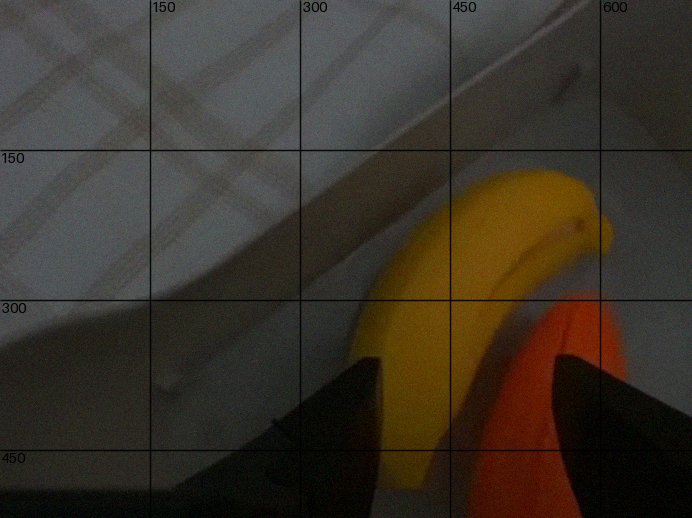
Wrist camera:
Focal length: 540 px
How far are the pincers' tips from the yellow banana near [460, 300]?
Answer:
Roughly 22mm
